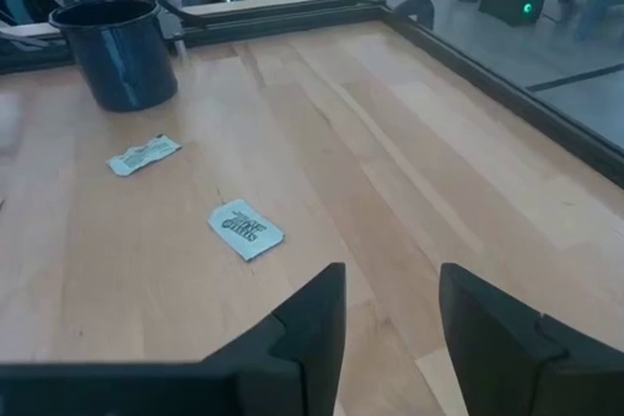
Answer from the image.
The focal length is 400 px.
Operator: The gripper needs to line up with the pale green packet at (243, 228); what side-to-side move does that take?
Robot: 10.1 cm left
Operator: How far forward, along the gripper's axis, is the pale green packet at (243, 228) from the tips of the jaws?
Robot: About 18.8 cm
